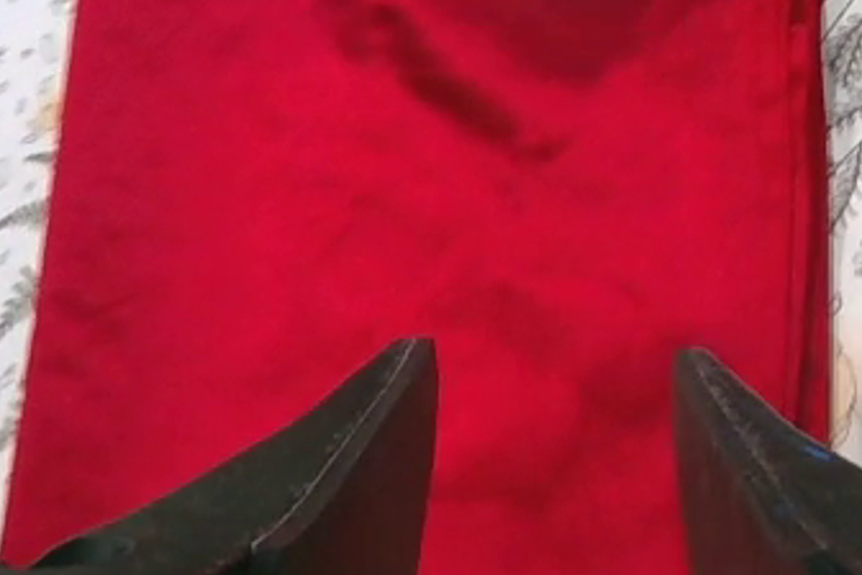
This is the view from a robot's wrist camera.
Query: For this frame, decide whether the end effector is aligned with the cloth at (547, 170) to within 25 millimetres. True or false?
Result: false
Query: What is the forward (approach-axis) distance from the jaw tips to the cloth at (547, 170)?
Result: 9.5 centimetres
